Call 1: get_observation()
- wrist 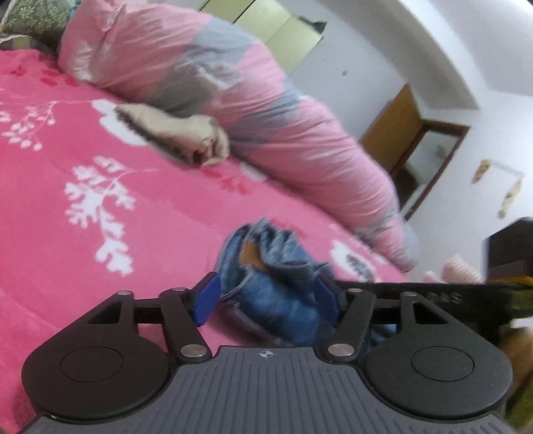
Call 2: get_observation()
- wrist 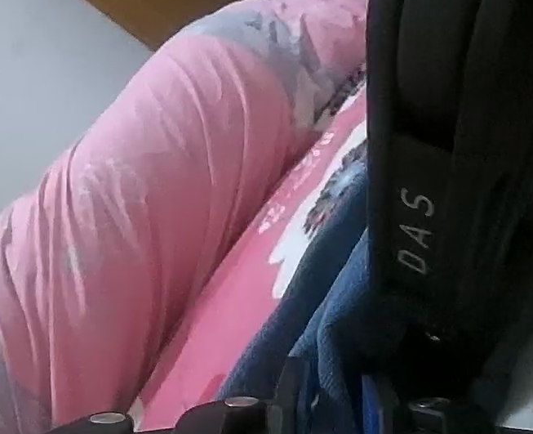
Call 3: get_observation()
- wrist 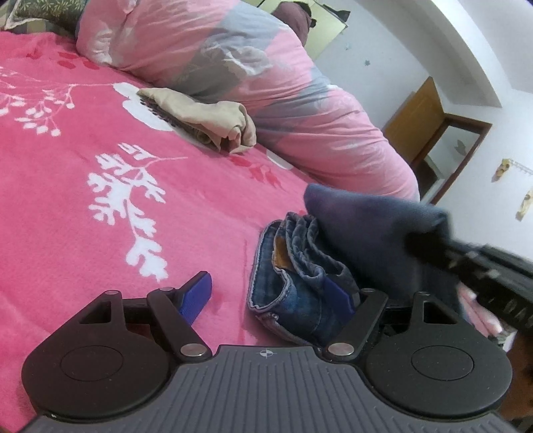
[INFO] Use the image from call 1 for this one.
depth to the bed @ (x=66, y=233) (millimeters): 124
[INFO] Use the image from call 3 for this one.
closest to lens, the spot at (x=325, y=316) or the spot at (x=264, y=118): spot at (x=325, y=316)
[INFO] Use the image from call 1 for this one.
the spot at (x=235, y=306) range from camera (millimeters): 154
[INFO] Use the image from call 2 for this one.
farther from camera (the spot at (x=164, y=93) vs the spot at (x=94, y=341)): spot at (x=164, y=93)
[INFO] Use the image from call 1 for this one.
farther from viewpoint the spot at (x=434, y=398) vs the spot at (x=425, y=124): spot at (x=425, y=124)
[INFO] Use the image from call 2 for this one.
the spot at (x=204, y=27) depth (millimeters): 923
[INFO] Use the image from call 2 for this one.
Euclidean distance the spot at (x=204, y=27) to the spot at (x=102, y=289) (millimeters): 450
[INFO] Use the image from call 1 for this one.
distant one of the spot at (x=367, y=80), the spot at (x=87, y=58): spot at (x=367, y=80)
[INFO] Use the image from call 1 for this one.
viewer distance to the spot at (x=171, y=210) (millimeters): 254
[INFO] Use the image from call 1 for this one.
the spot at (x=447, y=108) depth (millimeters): 2163
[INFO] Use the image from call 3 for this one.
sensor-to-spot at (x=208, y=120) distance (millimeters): 356
